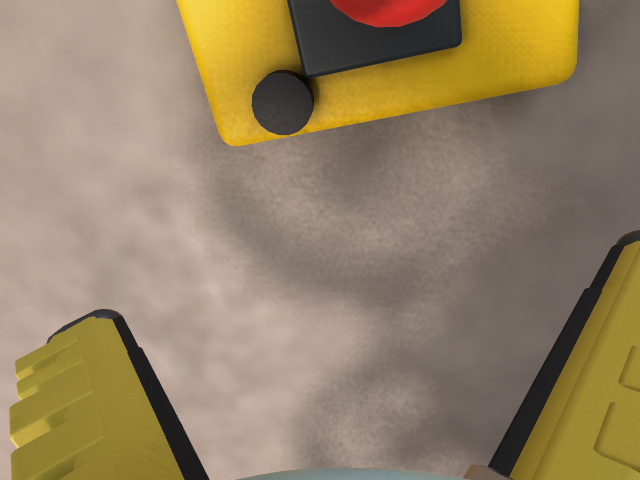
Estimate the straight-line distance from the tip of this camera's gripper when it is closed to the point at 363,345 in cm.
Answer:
32.2

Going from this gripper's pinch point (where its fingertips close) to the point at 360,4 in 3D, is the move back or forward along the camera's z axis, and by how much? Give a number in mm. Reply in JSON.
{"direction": "forward", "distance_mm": 75}

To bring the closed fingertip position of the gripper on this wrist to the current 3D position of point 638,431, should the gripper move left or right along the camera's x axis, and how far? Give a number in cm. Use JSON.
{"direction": "right", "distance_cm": 3.0}

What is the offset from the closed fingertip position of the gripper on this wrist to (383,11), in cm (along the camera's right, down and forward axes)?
(1.7, -11.5, 7.6)

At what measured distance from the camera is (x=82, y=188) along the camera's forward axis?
1.219 ft

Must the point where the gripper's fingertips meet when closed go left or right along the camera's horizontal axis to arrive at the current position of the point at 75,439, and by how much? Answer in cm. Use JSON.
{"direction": "left", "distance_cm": 5.0}

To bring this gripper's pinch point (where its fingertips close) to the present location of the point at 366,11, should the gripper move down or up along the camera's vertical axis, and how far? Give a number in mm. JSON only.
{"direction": "up", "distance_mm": 116}

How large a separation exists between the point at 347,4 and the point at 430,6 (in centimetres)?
3.5

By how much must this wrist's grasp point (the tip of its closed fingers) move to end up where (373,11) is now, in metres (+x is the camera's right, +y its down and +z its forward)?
(0.013, -0.116, 0.077)

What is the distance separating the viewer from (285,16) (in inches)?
10.21

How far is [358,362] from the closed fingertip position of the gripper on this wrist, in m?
0.336

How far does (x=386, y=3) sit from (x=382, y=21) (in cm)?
1.0

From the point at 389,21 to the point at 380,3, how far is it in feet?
0.037

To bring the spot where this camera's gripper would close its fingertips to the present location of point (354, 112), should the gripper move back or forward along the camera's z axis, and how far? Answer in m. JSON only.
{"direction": "forward", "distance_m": 0.166}

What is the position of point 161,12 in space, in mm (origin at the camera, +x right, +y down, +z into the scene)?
(-104, -149, 305)

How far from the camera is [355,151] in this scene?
34.0 cm

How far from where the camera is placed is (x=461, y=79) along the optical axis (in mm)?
268

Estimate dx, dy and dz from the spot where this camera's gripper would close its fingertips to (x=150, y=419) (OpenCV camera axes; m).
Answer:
(-0.039, 0.010, -0.036)

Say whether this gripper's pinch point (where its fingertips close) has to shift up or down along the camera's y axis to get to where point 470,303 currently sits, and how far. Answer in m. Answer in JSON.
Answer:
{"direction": "down", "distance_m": 0.033}

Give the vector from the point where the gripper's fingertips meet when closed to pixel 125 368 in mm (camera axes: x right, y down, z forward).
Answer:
(-49, 5, -22)
